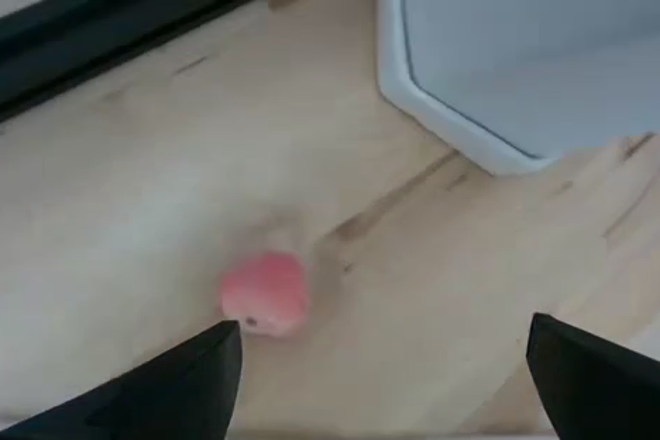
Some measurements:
With respect to the gripper tips, the lateral displacement of the red fruit at (265, 298) is 0.036 m to the left.
